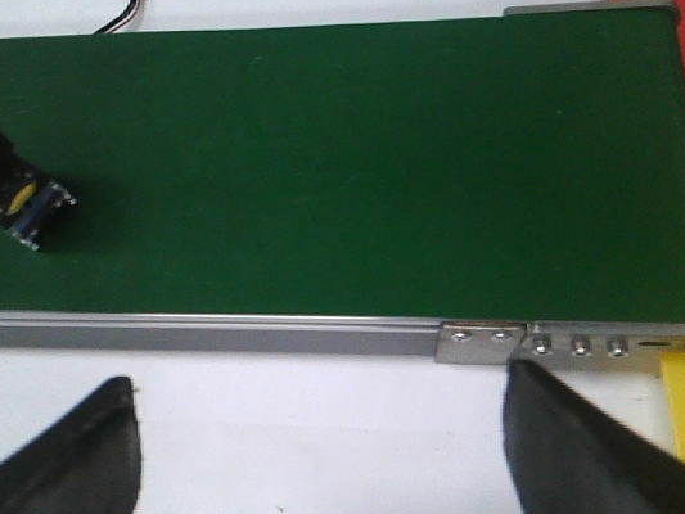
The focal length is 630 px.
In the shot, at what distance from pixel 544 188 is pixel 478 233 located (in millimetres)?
34

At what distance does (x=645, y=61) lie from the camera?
286 millimetres

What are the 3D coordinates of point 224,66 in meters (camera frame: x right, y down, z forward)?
(-0.058, -0.093, 0.305)

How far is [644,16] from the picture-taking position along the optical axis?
0.964 ft

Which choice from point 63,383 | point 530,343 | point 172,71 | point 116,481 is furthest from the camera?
point 63,383

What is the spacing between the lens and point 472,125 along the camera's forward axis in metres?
0.282

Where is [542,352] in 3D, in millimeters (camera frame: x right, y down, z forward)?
(80, 38, 257)

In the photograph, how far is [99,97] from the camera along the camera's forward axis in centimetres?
30.5

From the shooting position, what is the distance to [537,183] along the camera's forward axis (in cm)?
27.1

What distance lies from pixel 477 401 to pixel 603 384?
0.194ft

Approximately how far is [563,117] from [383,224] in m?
0.092

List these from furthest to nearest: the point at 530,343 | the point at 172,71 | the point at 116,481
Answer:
the point at 172,71, the point at 530,343, the point at 116,481

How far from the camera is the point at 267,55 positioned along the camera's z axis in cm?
30.4

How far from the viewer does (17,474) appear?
0.265 feet

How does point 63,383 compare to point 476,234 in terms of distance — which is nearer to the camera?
point 476,234

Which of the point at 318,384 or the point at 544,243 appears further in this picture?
the point at 318,384

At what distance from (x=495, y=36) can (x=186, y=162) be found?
0.154 m

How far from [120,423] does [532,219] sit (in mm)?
203

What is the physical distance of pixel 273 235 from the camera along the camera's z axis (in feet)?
0.894

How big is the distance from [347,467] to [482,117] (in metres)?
0.173

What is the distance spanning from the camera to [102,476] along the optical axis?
0.316 feet

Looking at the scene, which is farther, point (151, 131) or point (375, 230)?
point (151, 131)

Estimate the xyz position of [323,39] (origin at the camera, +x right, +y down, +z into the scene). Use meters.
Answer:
(-0.009, -0.105, 0.305)
